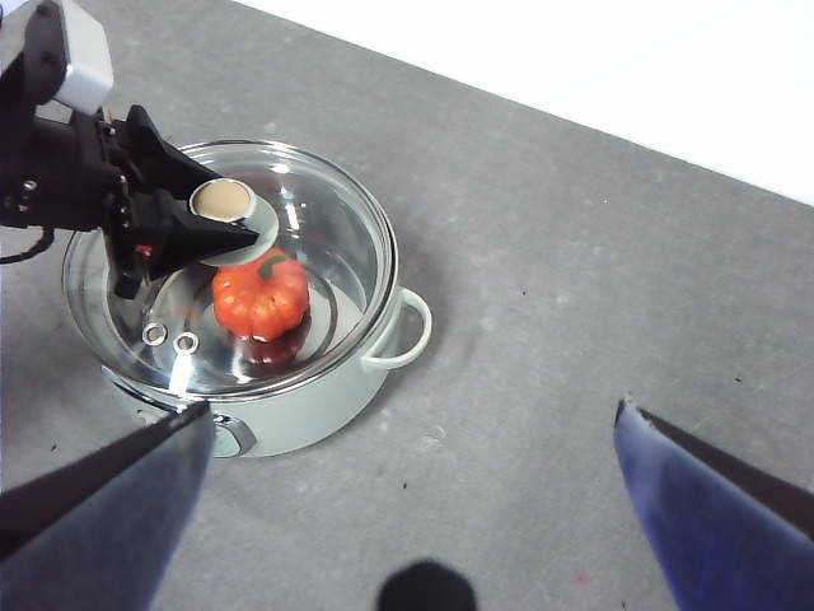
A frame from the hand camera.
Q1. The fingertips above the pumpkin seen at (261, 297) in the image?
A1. No

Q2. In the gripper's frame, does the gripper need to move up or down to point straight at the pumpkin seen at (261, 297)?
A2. Down

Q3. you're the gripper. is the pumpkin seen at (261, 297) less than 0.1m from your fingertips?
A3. No

